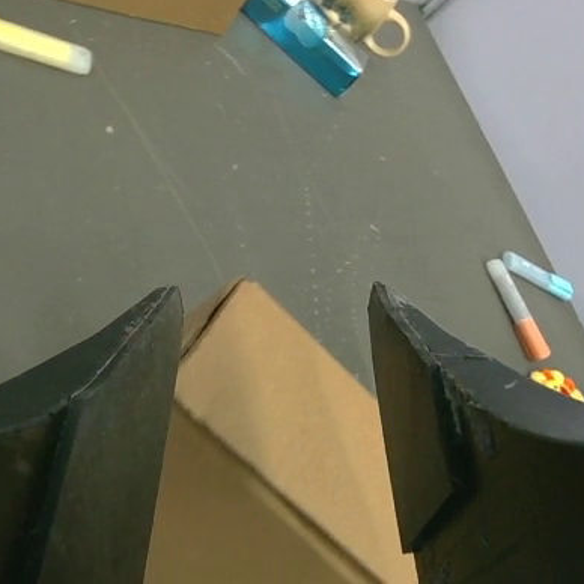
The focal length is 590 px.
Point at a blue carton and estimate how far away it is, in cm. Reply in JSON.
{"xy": [280, 5], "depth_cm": 62.4}
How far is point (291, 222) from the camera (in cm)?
52.1
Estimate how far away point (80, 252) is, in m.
0.387
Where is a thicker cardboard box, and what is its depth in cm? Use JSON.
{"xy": [273, 494], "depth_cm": 17.6}
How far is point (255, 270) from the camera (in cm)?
46.8
